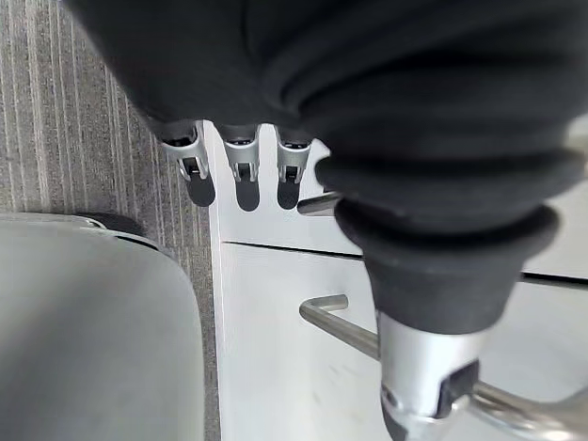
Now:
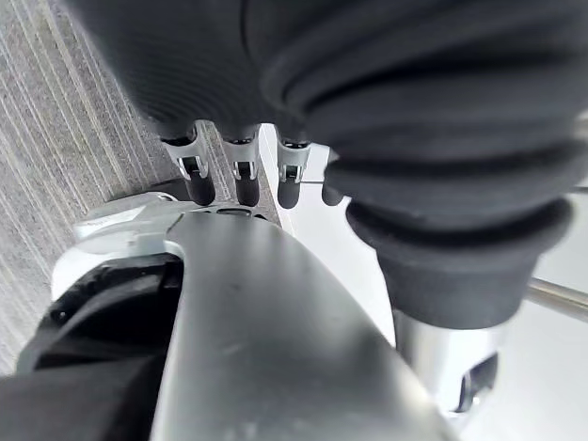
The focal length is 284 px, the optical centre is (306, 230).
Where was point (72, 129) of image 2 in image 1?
[9, 134]
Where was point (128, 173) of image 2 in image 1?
[54, 193]
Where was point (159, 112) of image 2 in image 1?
on the gripper
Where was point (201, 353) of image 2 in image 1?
out of view
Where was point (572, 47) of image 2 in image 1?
on the gripper
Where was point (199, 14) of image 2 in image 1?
on the gripper
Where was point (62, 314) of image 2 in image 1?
out of view
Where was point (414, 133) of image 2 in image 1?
on the gripper
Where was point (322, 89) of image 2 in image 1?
on the gripper
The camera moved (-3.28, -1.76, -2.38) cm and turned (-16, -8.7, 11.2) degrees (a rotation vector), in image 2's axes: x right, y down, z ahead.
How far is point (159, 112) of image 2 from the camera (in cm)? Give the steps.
Same point in image 1: it moves with the camera, so can't triangulate
Depth ≈ 9.1 cm
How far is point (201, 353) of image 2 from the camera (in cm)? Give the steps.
Same point in image 1: out of view, so can't triangulate
Depth ≈ 5.5 cm
